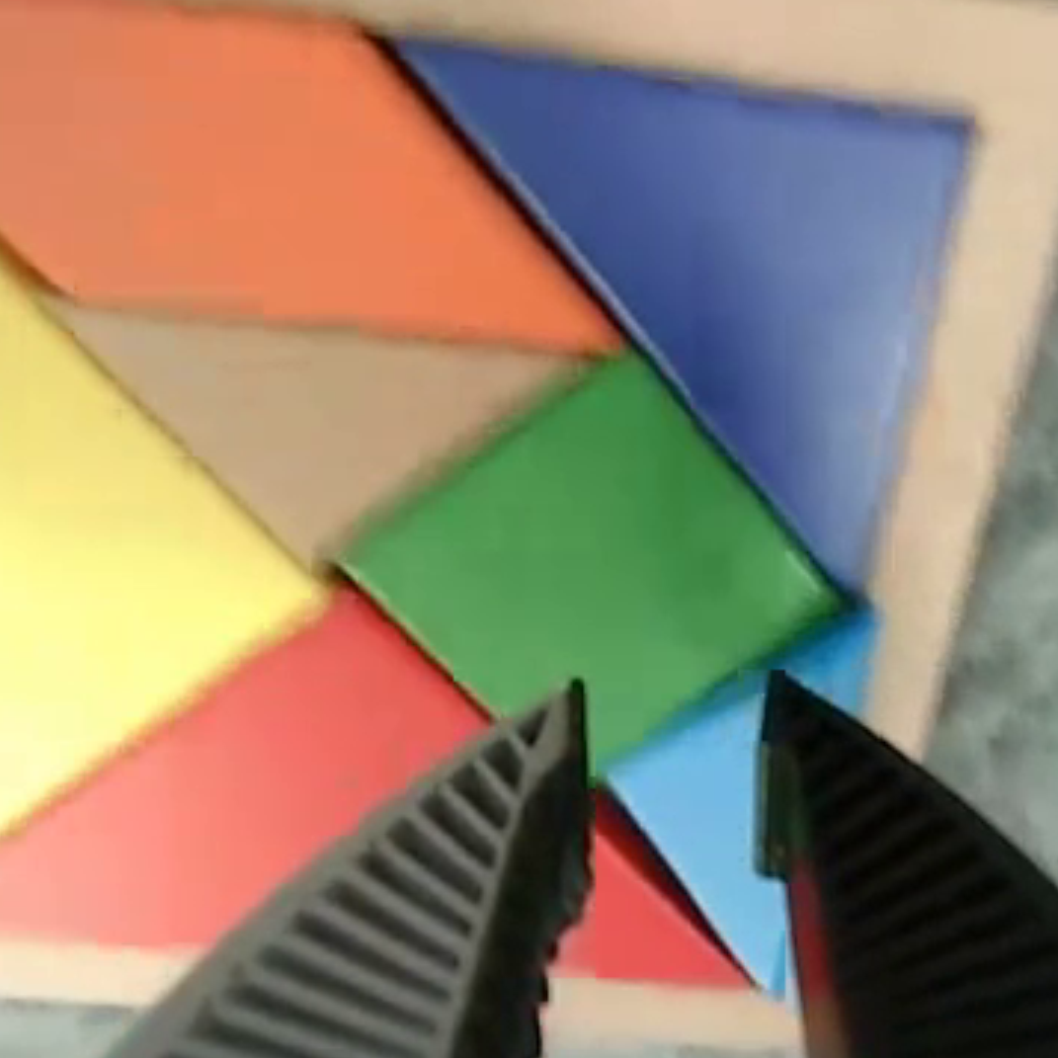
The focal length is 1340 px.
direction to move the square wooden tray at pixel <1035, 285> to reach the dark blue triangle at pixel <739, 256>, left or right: left
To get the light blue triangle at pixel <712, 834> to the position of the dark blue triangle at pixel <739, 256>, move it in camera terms 0 centimeters right, 5 centimeters up and 3 centimeters back.
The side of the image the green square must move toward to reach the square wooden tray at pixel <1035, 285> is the right.
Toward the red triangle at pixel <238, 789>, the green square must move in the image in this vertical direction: down.
